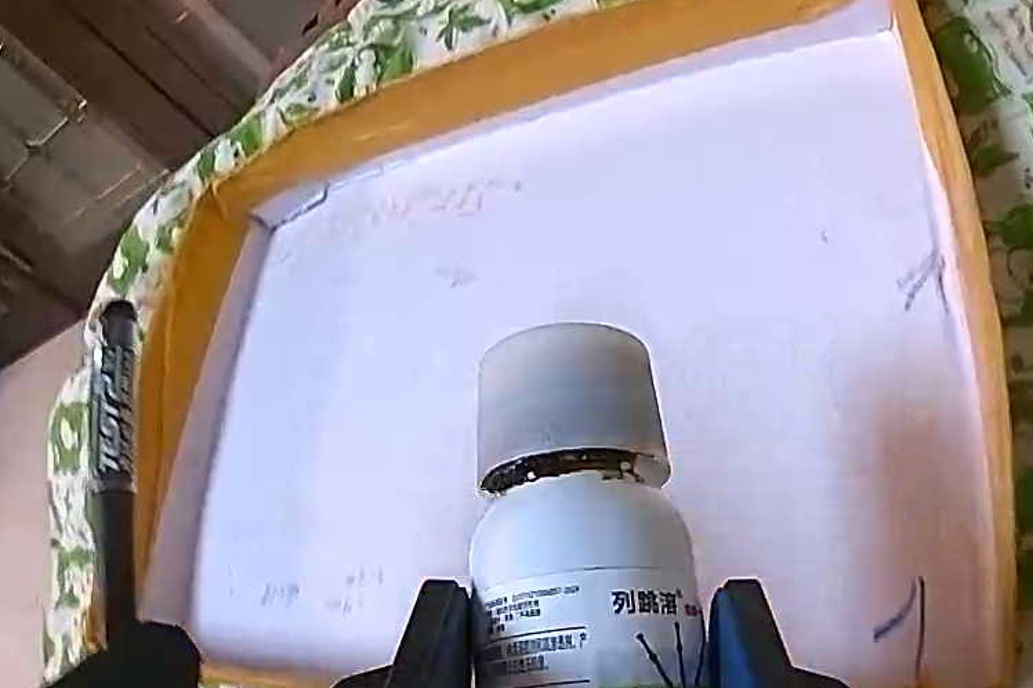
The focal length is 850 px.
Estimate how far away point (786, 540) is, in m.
0.216
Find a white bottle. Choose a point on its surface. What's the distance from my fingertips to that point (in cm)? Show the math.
Where the fingertips would meet: at (586, 628), depth ≈ 12.9 cm
White bottle: at (591, 666), depth ≈ 10.4 cm
Forward = object depth − fingertip depth = 10.4 − 12.9 = -2.5 cm
Right of the fingertips ≈ 0.0 cm
Down from the fingertips ≈ -0.2 cm
Total distance = √(forward² + right² + down²) = √((-2.5)² + 0.0² + (-0.2)²) = 2.5 cm
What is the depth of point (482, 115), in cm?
33.2
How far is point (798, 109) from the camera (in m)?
0.272
